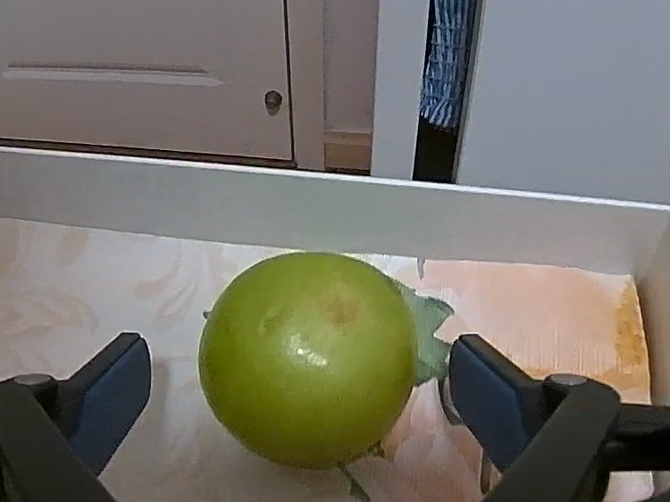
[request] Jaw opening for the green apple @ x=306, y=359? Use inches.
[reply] Approx. 2.0 in.
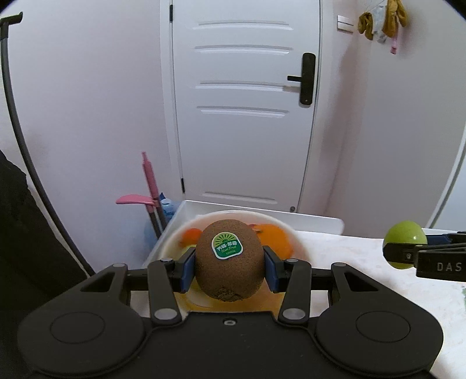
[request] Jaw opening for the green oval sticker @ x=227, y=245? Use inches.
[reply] Approx. 0.7 in.
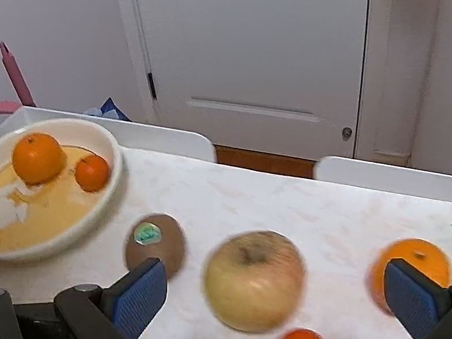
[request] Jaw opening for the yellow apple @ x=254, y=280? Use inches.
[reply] Approx. 2.8 in.
